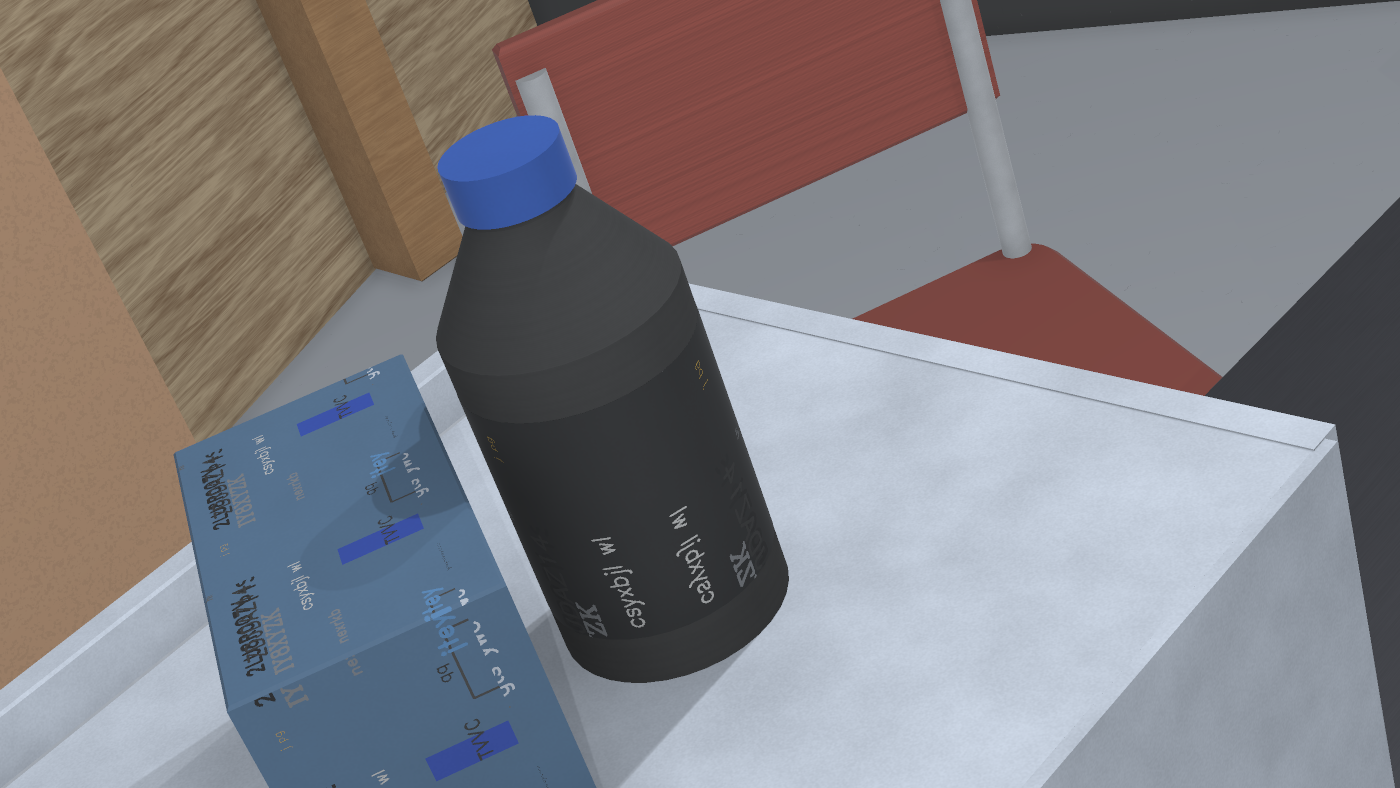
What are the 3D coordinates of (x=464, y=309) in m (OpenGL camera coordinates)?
(-0.056, 0.020, -0.494)

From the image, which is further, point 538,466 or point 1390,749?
point 1390,749

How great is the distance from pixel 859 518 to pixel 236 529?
0.168 meters

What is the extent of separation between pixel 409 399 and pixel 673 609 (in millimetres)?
85

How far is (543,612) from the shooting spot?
0.574 m

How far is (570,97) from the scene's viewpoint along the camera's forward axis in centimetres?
177.2

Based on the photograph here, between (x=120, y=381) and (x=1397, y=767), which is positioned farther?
(x=120, y=381)

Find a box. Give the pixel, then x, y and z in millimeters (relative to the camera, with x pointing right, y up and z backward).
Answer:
[365, 602], at (-73, -46, -459)

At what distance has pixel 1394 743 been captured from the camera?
2.616 ft

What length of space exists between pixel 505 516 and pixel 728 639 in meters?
0.111

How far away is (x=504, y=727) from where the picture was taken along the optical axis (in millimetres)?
467

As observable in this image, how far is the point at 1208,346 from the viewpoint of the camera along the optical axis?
8.462 ft

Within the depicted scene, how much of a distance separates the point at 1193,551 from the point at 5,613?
127.7 centimetres

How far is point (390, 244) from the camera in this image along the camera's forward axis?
3357mm

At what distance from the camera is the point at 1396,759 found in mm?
790

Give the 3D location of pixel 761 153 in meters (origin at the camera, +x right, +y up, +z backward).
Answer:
(0.055, 0.213, -1.856)

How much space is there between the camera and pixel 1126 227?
9.400ft

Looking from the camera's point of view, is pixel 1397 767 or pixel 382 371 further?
pixel 1397 767
